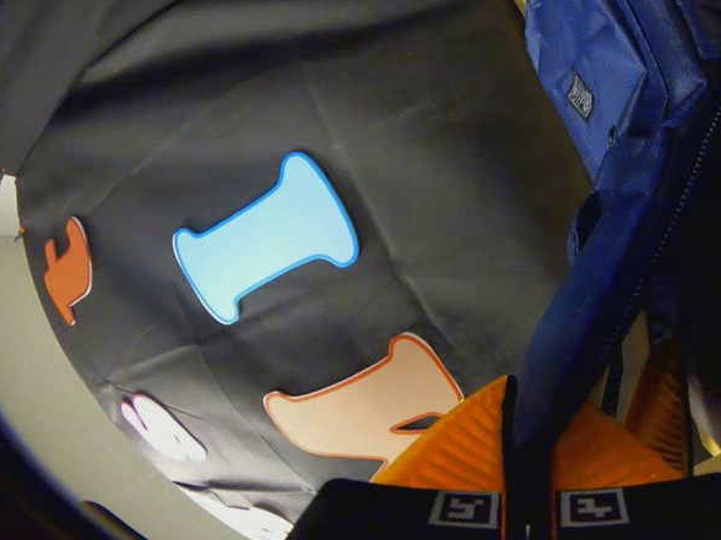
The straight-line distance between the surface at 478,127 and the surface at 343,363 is 0.417 m.
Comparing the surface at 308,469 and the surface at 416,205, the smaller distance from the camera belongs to the surface at 416,205.
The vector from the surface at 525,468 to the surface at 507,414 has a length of 0.028 m.
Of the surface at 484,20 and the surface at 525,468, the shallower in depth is the surface at 525,468.
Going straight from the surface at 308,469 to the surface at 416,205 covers 0.582 m.
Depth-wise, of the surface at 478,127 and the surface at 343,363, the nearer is the surface at 478,127.
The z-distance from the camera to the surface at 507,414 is 0.107 m.
